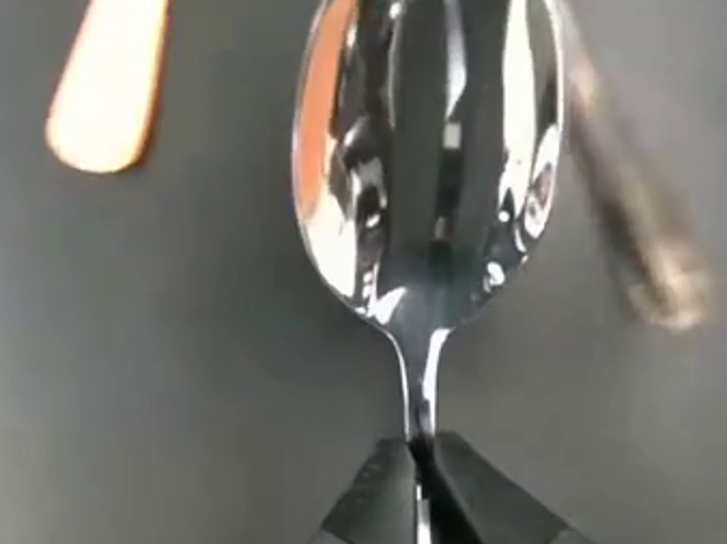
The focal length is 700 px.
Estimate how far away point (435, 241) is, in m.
0.10
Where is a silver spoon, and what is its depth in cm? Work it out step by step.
Position in the image: (426, 145)
Edges: (297, 215), (547, 215)
Size in pixels = 547 - 297 = 250 px
Actual size ~ 3.9 cm
Depth = focal length * actual size / size in pixels = 700 * 3.9 / 250 = 10.9 cm
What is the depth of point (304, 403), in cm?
16.6
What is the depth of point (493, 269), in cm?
10.6
